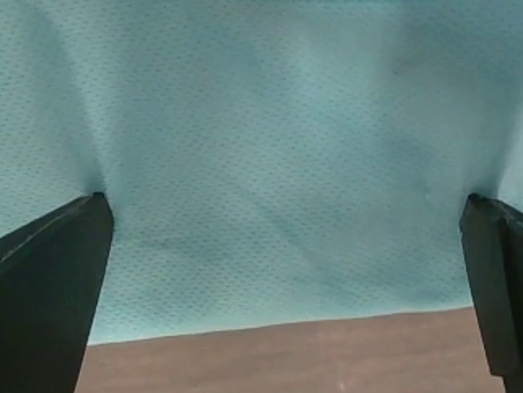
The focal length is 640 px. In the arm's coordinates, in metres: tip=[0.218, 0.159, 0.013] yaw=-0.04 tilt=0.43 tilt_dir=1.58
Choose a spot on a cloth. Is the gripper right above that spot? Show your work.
Cloth: at (285, 0)
Going straight down, the gripper lands at: (285, 216)
Offset right in the picture ~ 0.000 m
Offset up in the picture ~ 0.050 m
Picture right, in the arm's axes = (cos(yaw), sin(yaw)) = (cos(-0.04), sin(-0.04)) = (0.999, -0.040)
Picture up, in the arm's axes = (-sin(yaw), cos(yaw)) = (0.040, 0.999)
Move = offset right * picture right + offset up * picture up = 0.000 * (0.999, -0.040) + 0.050 * (0.040, 0.999) = (0.002, 0.050) m
Goal = tip + move = (0.218, 0.159) + (0.002, 0.050) = (0.220, 0.209) m
Length of the move = sqrt(0.002**2 + 0.050**2) = 0.050 m
Lined up (within 0.02 m)? 0.050 >= 0.02, so no
